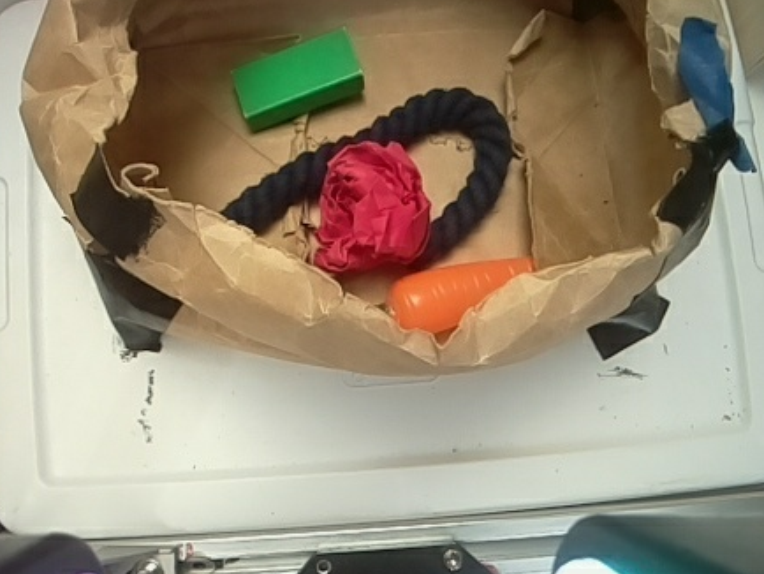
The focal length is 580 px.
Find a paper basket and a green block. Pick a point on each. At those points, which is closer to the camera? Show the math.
Paper basket: pixel (307, 314), depth ≈ 15.7 cm
Green block: pixel (296, 78), depth ≈ 27.9 cm
Compare the depths: 15.7 < 27.9
Closer to the camera: paper basket
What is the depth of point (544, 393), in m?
0.281
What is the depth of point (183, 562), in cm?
27.5
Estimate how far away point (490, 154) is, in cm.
27.4
